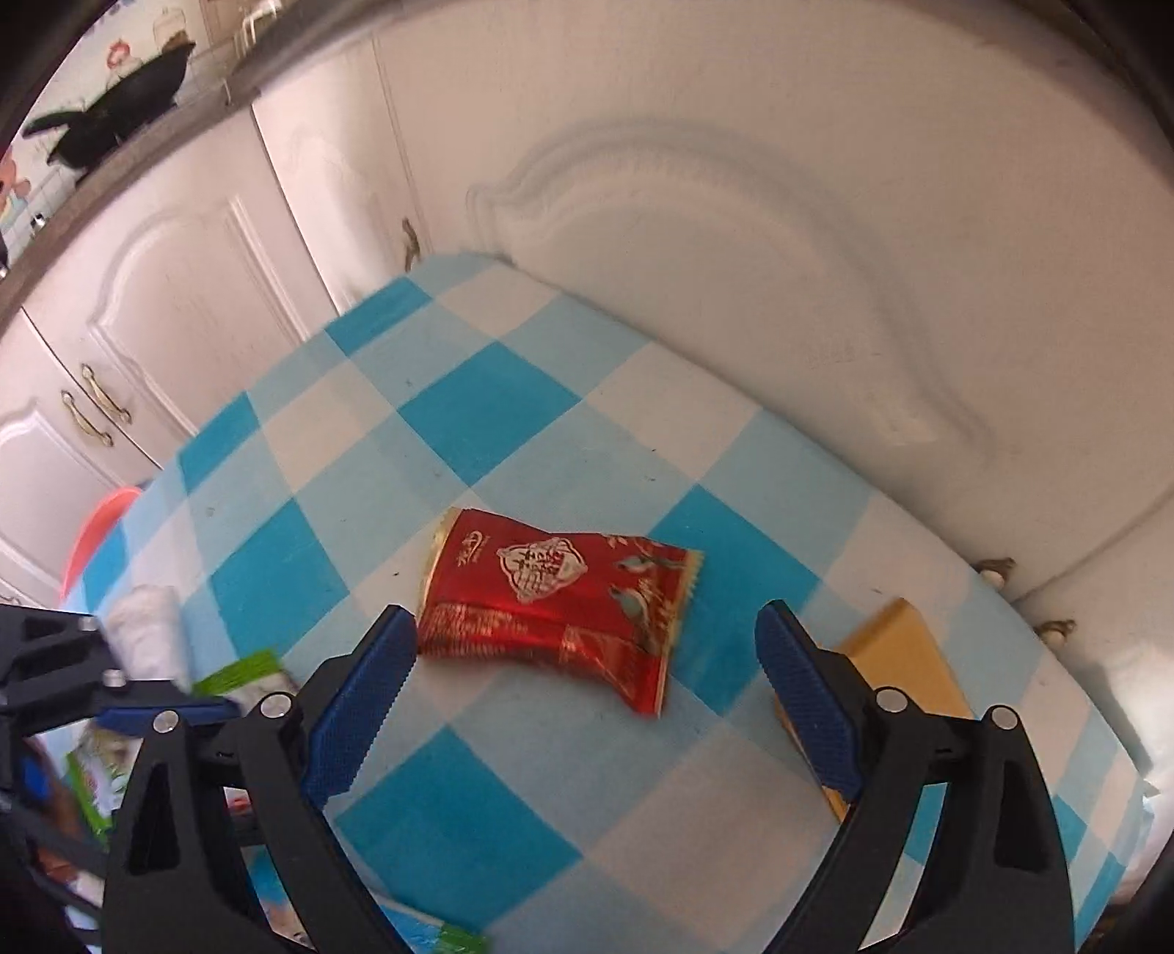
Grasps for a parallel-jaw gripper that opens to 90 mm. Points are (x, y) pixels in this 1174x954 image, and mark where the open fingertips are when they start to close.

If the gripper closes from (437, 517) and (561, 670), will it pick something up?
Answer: No

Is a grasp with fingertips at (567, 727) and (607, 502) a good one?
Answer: Yes

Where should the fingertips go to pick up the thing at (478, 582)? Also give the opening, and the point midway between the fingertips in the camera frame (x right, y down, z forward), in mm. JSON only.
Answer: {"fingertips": [[505, 704], [586, 503]], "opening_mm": 68, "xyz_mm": [-13, 33, 131]}

